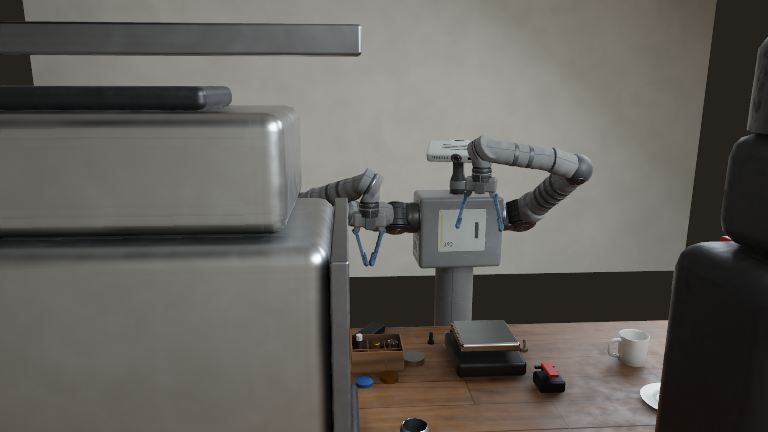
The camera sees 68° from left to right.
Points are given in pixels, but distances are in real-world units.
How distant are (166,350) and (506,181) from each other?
4.446 meters

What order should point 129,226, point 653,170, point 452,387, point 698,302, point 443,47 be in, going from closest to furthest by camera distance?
point 129,226, point 698,302, point 452,387, point 443,47, point 653,170

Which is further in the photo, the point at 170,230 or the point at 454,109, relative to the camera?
the point at 454,109

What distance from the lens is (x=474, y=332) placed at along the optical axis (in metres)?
1.671

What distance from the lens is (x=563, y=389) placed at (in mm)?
1510

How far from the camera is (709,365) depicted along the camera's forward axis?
1.043m

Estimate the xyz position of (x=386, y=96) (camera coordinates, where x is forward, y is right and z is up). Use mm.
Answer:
(4825, 21, 1018)

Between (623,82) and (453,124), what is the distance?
1528 millimetres

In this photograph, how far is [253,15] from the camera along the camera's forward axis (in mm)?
4608

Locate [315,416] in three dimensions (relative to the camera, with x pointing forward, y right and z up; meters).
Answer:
(0.931, -0.113, -0.330)

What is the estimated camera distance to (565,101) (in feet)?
16.198

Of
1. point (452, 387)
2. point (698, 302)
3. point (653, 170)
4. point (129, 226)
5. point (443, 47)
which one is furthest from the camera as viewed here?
point (653, 170)

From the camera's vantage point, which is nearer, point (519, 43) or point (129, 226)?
point (129, 226)

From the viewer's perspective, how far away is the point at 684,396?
1.122 meters

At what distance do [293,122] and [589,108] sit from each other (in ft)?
14.541

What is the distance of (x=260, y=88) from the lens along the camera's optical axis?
4.740m

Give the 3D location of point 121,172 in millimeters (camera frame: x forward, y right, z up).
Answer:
(879, -407, 68)

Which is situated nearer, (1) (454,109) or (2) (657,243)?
(1) (454,109)

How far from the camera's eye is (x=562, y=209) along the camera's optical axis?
5156mm

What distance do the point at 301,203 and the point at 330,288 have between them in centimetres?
35.6

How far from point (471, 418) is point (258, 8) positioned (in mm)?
4066

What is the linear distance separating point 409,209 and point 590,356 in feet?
2.589

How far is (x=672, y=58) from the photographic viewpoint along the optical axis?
16.128 feet
